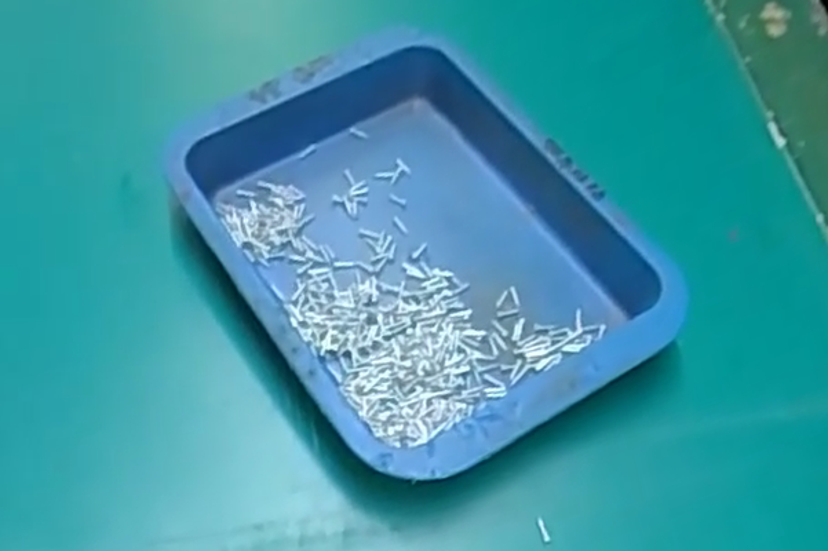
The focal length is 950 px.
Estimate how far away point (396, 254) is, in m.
0.302
